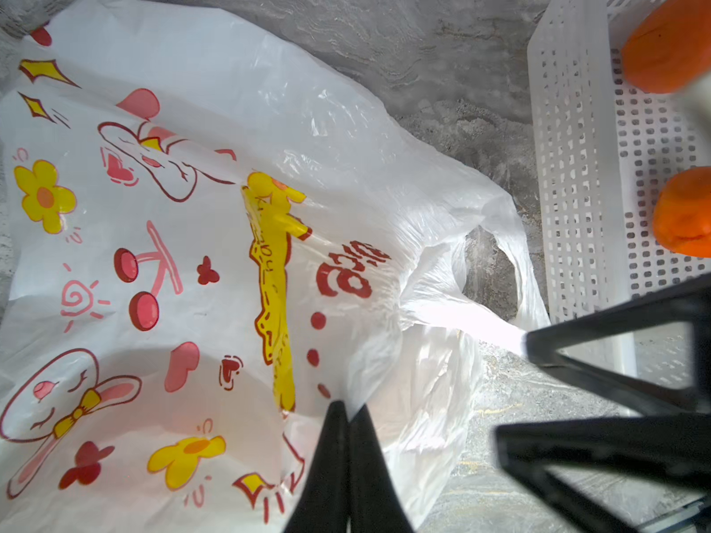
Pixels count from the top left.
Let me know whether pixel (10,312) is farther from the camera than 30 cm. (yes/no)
no
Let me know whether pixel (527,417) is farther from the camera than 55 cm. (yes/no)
no
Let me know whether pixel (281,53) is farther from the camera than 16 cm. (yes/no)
yes
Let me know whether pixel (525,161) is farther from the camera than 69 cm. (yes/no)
no
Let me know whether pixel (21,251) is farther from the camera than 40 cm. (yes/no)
no
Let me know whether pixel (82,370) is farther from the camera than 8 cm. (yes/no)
yes
